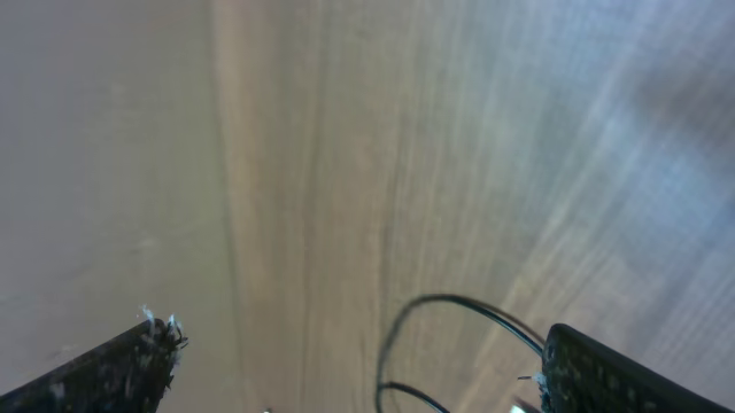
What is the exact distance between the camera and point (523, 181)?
0.790 feet

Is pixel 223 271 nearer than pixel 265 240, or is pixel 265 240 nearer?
pixel 265 240

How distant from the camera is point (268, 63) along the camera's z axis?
35.7 cm

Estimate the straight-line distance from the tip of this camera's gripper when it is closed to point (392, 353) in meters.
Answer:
0.323

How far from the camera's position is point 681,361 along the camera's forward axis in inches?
8.58

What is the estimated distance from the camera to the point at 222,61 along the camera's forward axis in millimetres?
404

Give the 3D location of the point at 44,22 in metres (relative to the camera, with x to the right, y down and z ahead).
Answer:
(-0.258, -0.147, 0.298)

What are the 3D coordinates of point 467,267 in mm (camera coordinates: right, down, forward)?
(82, 49, 293)

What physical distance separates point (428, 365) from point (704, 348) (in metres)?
0.214

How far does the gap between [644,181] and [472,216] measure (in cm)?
10.6

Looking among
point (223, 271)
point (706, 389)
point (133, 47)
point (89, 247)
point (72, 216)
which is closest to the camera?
point (706, 389)

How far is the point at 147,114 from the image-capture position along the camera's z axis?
0.390 meters

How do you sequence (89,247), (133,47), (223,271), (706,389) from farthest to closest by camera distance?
(223,271) → (89,247) → (133,47) → (706,389)

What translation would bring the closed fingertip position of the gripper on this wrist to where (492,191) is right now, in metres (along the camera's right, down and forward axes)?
(0.089, -0.045, 0.162)

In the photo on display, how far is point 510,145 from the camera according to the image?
238mm

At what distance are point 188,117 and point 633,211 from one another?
427 mm

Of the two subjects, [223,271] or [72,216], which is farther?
[223,271]

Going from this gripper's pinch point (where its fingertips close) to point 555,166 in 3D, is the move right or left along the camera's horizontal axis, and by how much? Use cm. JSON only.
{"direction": "right", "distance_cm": 11.6}

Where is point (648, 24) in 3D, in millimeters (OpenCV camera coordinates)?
(136, -86, 176)

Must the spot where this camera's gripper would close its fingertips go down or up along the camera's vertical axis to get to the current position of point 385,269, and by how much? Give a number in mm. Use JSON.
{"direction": "down", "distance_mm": 26}

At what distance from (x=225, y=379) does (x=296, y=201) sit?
0.484 m

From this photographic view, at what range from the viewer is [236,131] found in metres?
0.434

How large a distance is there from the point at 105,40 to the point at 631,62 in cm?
40.5

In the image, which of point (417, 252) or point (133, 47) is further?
point (133, 47)

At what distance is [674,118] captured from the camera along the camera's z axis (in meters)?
0.182

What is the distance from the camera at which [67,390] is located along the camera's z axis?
0.061 m

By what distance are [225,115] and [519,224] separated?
34.6 centimetres
